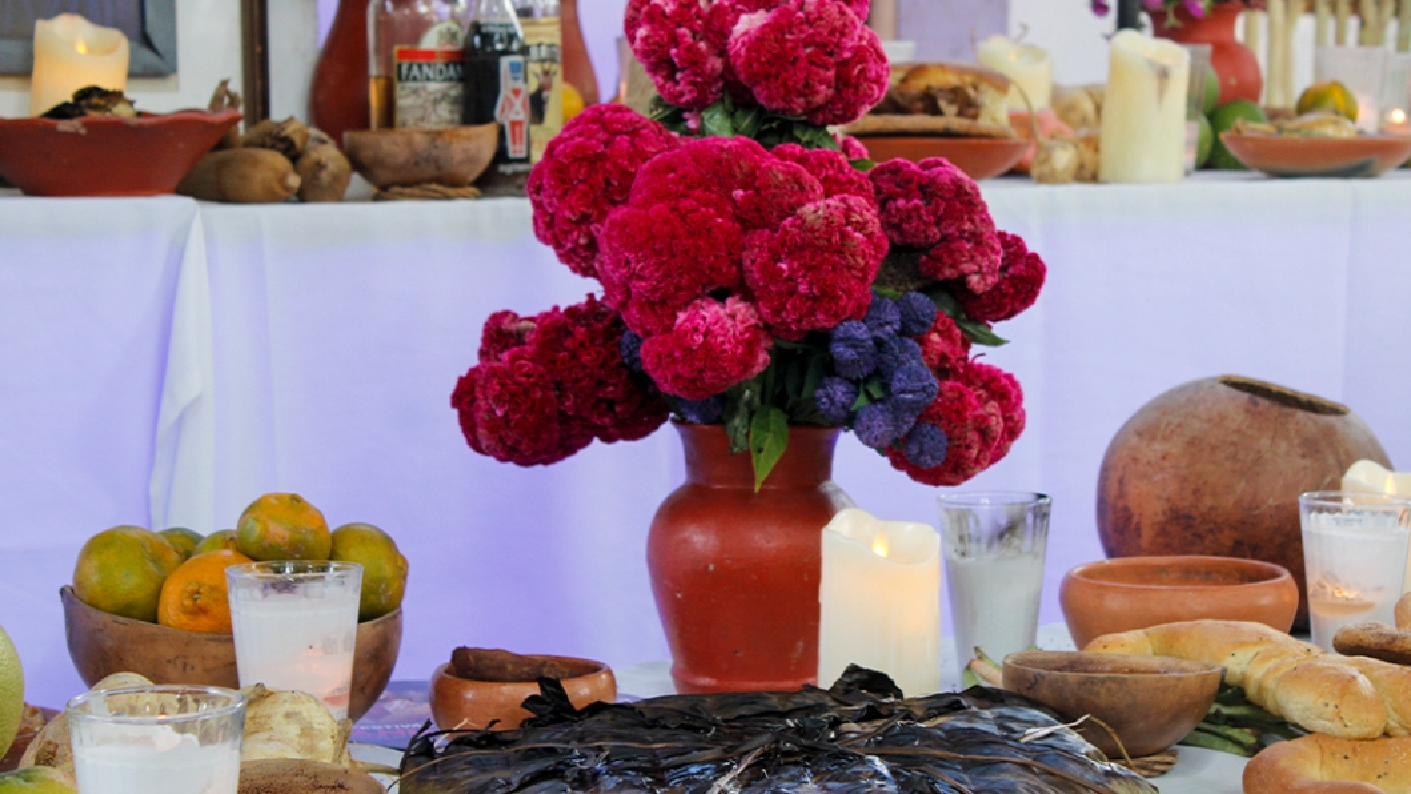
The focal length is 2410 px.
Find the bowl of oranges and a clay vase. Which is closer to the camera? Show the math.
Bowl of oranges: at (189, 596), depth: about 146.9 cm
Clay vase: at (1225, 472), depth: about 178.7 cm
Compare the depths: 146.9 < 178.7
Closer: bowl of oranges
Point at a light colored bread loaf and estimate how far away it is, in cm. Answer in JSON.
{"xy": [1298, 678], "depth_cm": 144.1}
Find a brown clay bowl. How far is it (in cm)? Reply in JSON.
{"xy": [205, 652], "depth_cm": 146.9}
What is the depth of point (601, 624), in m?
2.29
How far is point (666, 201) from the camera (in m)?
1.47
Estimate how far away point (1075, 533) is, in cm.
247.9
